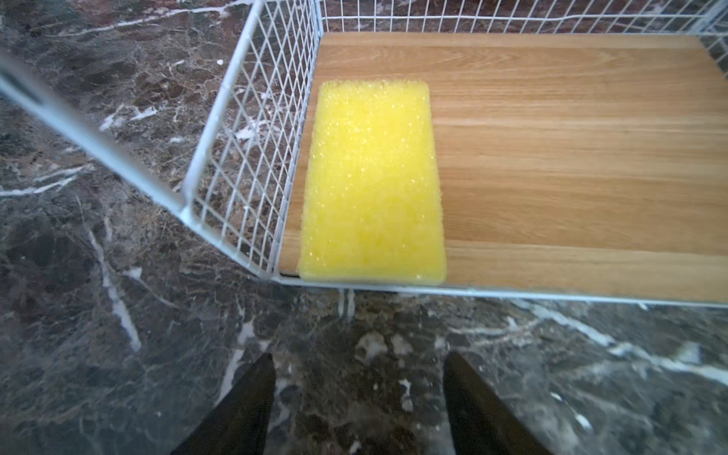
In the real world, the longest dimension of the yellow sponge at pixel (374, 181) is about 11.6 cm.
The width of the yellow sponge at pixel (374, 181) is 7.0 cm.
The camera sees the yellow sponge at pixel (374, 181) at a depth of 13.3 cm.
